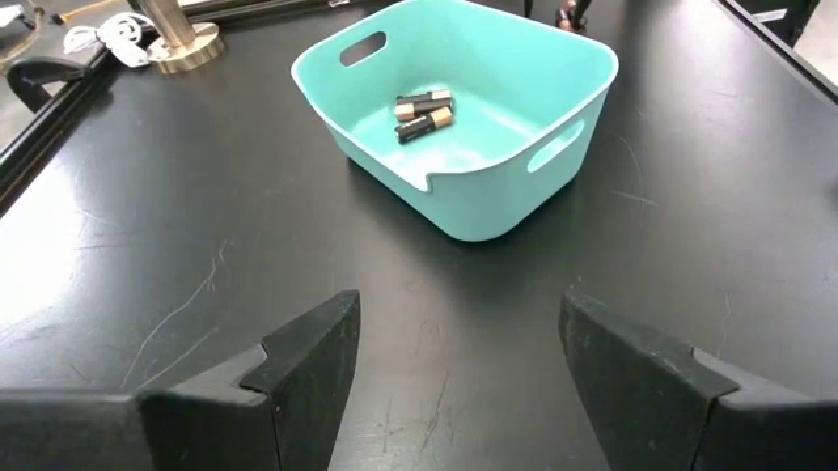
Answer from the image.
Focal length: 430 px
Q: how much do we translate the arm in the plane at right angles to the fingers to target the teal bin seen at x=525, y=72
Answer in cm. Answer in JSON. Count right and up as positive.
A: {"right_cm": 7.6, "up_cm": 6.7}
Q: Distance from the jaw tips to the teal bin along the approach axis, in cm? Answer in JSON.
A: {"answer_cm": 29.1}
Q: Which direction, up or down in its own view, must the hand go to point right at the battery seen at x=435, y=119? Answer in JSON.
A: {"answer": "up"}
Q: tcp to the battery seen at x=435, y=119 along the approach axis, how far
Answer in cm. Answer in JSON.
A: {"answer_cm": 31.6}
